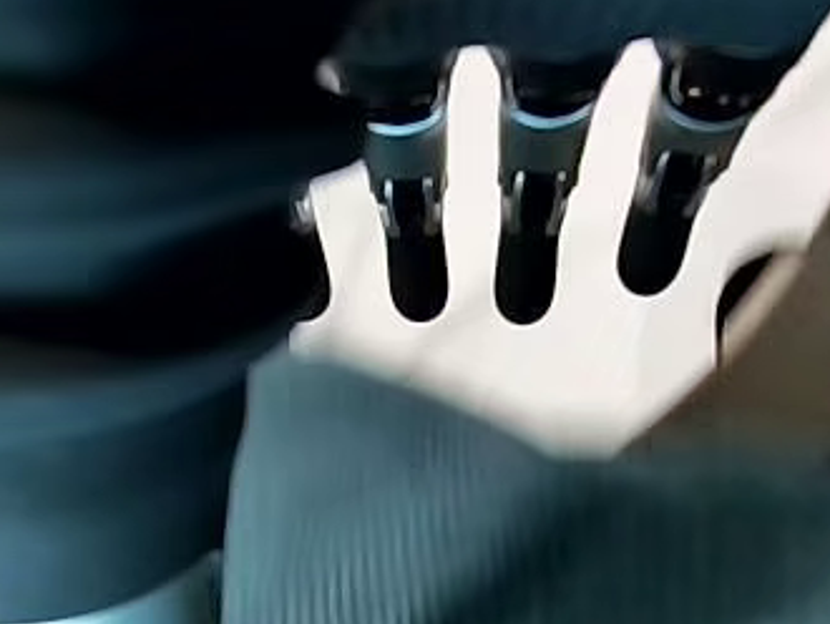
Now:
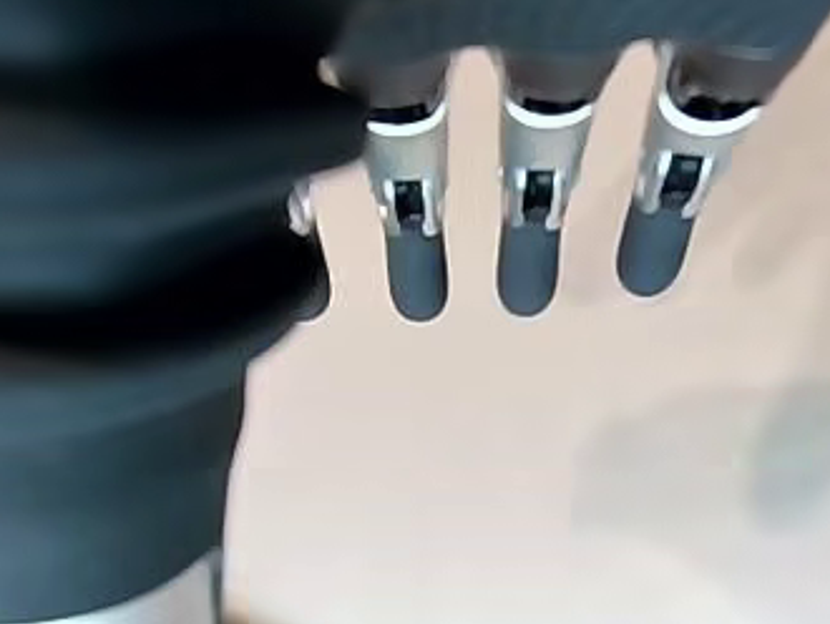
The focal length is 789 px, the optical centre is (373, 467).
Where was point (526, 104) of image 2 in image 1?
on the gripper
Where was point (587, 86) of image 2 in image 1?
on the gripper
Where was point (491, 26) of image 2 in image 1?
on the gripper
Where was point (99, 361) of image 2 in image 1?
on the gripper
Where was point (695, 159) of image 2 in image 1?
on the gripper
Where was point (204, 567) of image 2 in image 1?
on the gripper
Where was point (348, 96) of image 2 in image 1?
on the gripper
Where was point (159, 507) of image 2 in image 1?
on the gripper
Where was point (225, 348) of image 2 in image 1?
on the gripper
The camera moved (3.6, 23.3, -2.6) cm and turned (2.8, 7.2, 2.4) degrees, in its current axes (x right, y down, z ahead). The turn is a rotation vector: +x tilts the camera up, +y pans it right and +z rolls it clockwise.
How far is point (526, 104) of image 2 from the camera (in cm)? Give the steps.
Match in image 1: it moves with the camera, so can't triangulate
Estimated depth ~ 12.8 cm
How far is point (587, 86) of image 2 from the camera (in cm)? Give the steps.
Match in image 1: it moves with the camera, so can't triangulate
Estimated depth ~ 12.2 cm
